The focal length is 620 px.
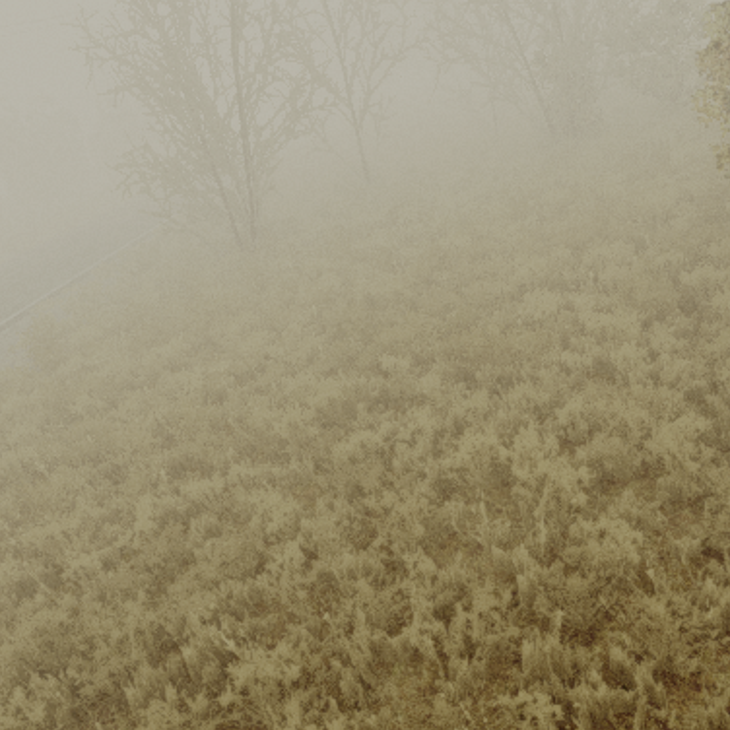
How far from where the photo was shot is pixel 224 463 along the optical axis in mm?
7738

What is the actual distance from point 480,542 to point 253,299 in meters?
8.75

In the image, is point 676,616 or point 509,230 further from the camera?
point 509,230

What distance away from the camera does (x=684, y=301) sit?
8235 millimetres

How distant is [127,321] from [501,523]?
1015cm

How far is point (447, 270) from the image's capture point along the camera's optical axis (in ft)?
38.2

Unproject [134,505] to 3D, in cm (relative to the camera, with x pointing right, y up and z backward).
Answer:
(-263, -157, -740)

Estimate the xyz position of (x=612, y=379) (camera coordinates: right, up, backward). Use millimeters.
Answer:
(2979, -146, -7401)

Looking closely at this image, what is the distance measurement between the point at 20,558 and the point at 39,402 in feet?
12.7

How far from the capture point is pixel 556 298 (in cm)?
849

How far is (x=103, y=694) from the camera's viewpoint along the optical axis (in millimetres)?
5539

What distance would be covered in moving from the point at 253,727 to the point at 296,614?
88 cm

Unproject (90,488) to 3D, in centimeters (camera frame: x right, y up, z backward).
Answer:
(-332, -145, -783)

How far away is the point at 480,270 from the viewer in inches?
405

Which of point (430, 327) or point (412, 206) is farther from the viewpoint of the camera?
point (412, 206)

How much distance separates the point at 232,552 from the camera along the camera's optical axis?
600cm

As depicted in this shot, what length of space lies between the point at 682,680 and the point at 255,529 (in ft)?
13.0

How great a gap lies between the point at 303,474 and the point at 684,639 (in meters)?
4.28

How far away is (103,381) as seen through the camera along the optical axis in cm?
1049

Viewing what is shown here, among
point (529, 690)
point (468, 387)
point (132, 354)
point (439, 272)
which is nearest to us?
point (529, 690)

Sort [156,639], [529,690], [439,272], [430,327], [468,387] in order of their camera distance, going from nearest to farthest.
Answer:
[529,690], [156,639], [468,387], [430,327], [439,272]

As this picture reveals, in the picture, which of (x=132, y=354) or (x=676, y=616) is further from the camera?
(x=132, y=354)
